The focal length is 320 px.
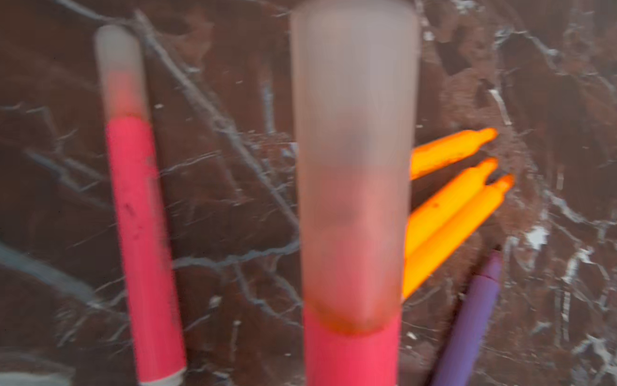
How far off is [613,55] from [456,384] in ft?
1.08

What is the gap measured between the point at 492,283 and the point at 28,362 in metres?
0.21

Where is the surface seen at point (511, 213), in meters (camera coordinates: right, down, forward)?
(0.139, 0.013, 0.199)

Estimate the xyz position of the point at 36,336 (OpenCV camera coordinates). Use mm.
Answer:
(-96, 49, 124)

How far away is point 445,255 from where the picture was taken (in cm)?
16.3

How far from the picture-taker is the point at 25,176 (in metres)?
0.14

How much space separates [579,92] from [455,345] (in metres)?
0.24

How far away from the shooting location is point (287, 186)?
0.16 meters

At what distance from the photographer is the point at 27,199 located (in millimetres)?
133

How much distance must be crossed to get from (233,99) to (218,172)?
0.116 feet

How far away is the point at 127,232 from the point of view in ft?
0.42

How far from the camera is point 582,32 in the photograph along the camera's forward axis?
268 millimetres

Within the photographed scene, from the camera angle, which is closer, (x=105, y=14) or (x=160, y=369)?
(x=160, y=369)

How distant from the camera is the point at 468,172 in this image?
18.0 cm

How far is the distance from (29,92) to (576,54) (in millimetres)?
370

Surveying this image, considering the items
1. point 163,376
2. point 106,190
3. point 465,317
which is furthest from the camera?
point 465,317

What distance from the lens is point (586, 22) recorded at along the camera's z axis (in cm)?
27.3

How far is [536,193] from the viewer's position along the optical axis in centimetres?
21.0

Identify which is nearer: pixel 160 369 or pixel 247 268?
pixel 160 369

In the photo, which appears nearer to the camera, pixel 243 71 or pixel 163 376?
pixel 163 376

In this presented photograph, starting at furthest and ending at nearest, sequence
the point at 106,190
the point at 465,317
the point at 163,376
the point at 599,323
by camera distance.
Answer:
the point at 599,323 > the point at 465,317 > the point at 106,190 > the point at 163,376

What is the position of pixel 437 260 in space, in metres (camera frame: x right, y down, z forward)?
(0.069, 0.034, 0.160)

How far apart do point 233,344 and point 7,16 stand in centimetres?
15.1
